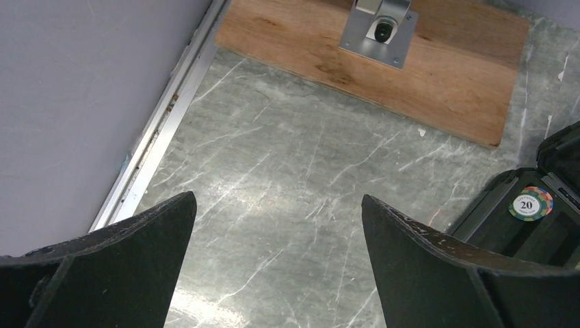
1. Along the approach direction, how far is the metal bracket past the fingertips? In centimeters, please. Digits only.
31.5
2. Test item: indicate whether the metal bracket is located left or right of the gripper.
right
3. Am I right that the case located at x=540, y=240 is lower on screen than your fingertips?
yes
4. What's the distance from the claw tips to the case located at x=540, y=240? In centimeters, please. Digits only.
40.0
